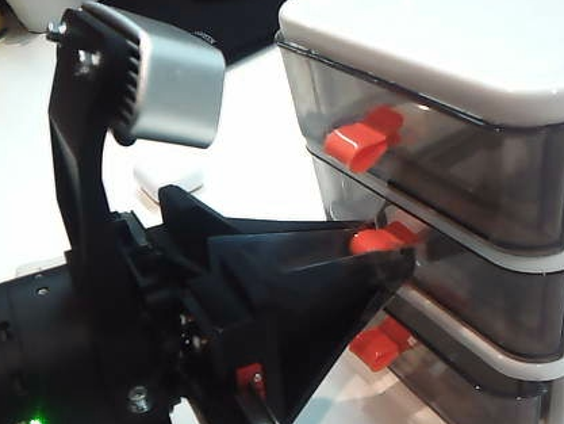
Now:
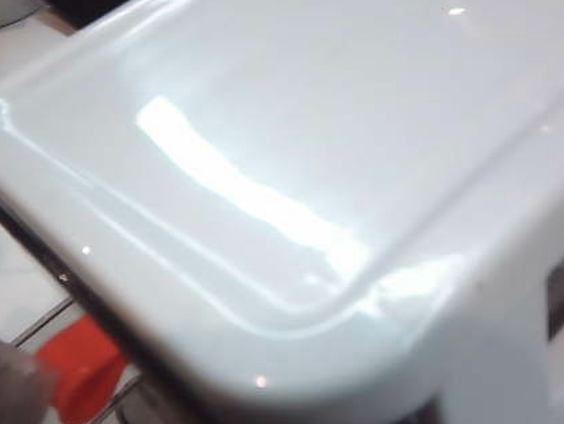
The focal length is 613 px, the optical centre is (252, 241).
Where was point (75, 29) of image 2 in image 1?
hidden
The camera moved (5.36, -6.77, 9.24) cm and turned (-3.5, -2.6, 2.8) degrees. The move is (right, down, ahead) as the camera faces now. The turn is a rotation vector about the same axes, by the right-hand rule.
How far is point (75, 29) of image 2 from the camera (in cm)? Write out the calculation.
Same point in image 1: hidden, so can't triangulate
Depth ≈ 67.0 cm
